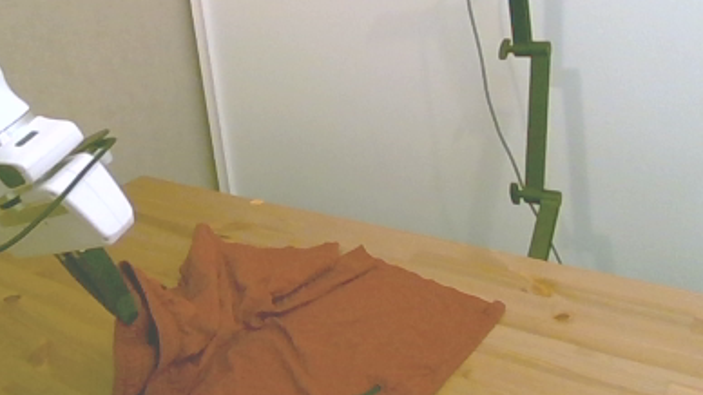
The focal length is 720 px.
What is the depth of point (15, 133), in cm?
60.9
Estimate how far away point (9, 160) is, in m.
0.583
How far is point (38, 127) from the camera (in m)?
0.620
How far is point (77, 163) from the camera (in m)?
0.591
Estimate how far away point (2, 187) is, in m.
0.598
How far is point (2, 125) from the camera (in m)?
0.604
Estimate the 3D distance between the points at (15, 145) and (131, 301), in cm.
19.2
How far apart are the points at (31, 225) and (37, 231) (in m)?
0.007
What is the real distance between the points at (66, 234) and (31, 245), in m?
0.078
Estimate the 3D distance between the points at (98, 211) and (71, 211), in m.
0.027
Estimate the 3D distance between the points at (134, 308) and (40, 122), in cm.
20.2
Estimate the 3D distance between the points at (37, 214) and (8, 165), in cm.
8.0
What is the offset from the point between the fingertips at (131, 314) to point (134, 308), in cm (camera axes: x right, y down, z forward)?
0.4, -0.7, -0.5
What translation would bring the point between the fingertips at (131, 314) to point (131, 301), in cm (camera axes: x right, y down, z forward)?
0.1, -1.4, -0.7
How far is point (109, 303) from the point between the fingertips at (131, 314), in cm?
2.8
